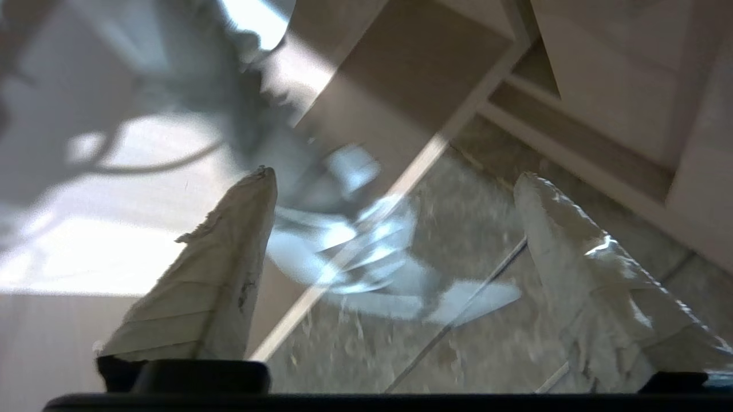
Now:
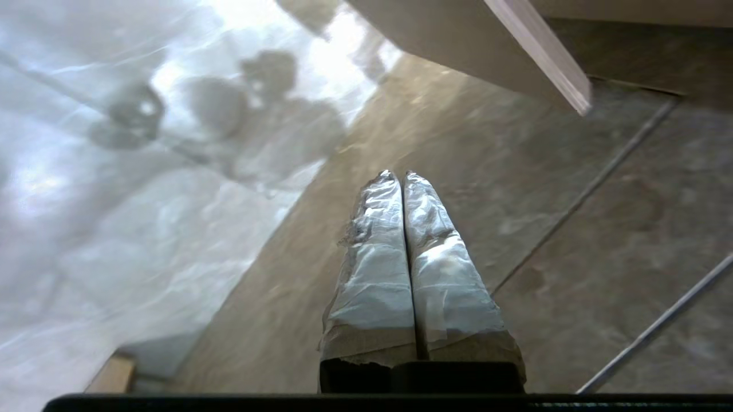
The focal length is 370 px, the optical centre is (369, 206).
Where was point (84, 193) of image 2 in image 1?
out of view
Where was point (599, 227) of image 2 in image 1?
[495, 318]
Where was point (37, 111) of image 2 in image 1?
out of view
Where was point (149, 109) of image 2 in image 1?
out of view
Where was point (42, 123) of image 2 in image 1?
out of view
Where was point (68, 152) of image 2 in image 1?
out of view
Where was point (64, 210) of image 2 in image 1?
out of view
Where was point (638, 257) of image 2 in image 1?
[521, 350]
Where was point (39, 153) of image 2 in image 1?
out of view
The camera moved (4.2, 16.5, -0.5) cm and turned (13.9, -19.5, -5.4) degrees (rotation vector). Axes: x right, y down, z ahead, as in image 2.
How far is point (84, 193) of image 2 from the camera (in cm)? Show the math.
Same point in image 1: out of view, so can't triangulate
Depth ≈ 58.4 cm
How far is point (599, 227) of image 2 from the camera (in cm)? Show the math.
Same point in image 1: (495, 318)
Lens distortion: small
Corrected for the turn = (495, 318) rotated by (-13.9, 19.5, 5.4) degrees = (672, 490)
Shift in y = 490 − 227 = 263 px
Pixels from centre = 490 − 206 = 284 px
Depth = (focal length × move down − pixels from centre × move ahead) ÷ shift = (370 × 16.5 − 284 × (-0.5)) ÷ 263 = (6105 − (-142)) ÷ 263 = 6247 ÷ 263 = 23.8 cm
